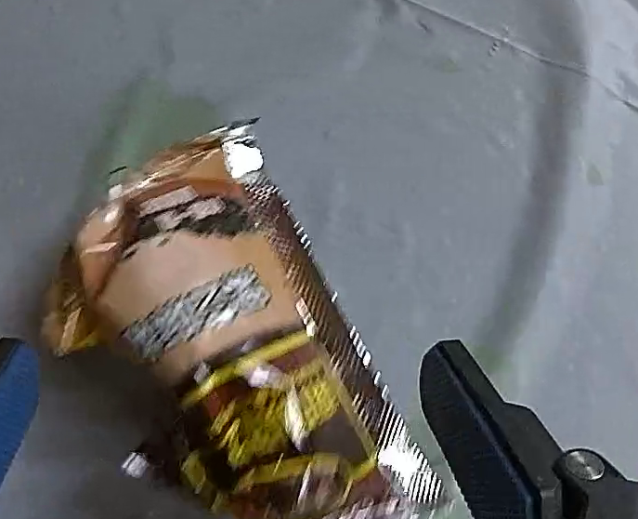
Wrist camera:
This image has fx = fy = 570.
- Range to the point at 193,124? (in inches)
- Depth: 6.6 inches.
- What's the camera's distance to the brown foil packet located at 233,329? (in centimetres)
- Around 12.4 centimetres.
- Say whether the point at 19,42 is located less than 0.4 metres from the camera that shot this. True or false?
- True
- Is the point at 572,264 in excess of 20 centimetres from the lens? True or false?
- False
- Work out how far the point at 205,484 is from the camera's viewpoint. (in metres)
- 0.117 metres or so.
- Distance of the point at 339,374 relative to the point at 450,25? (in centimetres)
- Approximately 12.2 centimetres.
